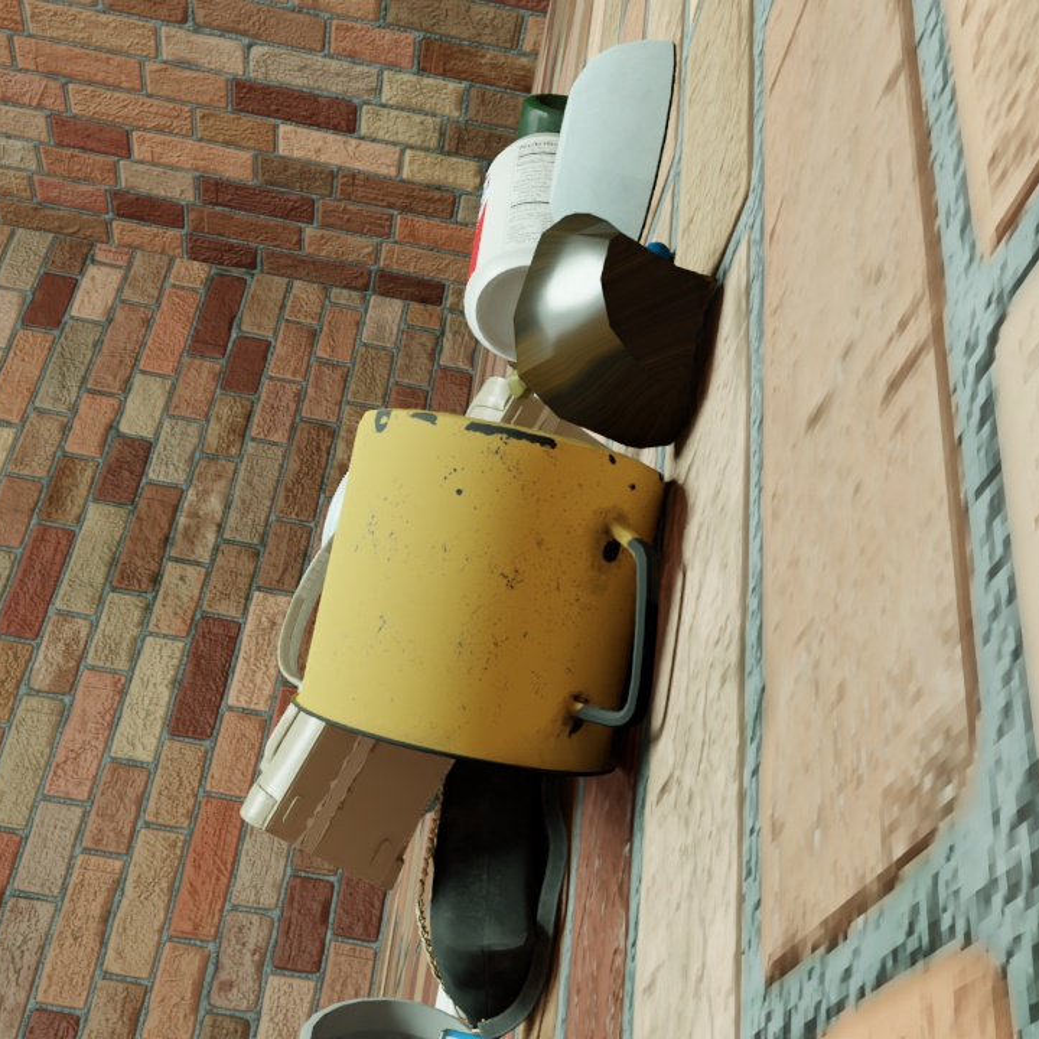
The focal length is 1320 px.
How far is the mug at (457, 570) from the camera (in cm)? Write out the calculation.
Edge pixels: (523, 429), (452, 757)
Physical size ≈ 10.1 cm
Apparent size = √((523 − 452)² + (757 − 429)²) = 336 px
Depth = focal length × physical size ÷ apparent size = 1320 × 10.1 ÷ 336 = 39.7 cm
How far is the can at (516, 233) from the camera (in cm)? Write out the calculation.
Edge pixels: (531, 135), (492, 353)
Physical size ≈ 11.7 cm
Apparent size = √((531 − 492)² + (353 − 135)²) = 221 px
Depth = focal length × physical size ÷ apparent size = 1320 × 11.7 ÷ 221 = 69.9 cm
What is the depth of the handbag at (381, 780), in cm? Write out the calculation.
Edge pixels: (513, 376), (291, 843)
Physical size ≈ 21.5 cm
Apparent size = √((513 − 291)² + (843 − 376)²) = 517 px
Depth = focal length × physical size ÷ apparent size = 1320 × 21.5 ÷ 517 = 54.9 cm
